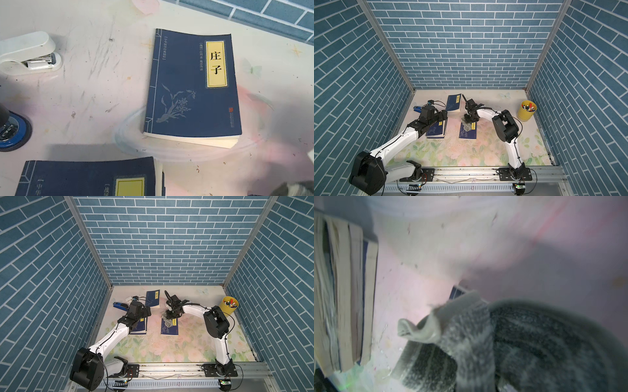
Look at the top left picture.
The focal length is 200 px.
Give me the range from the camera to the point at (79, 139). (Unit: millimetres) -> About 260 millimetres
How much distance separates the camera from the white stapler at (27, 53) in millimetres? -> About 273 millimetres
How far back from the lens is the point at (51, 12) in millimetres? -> About 355 millimetres
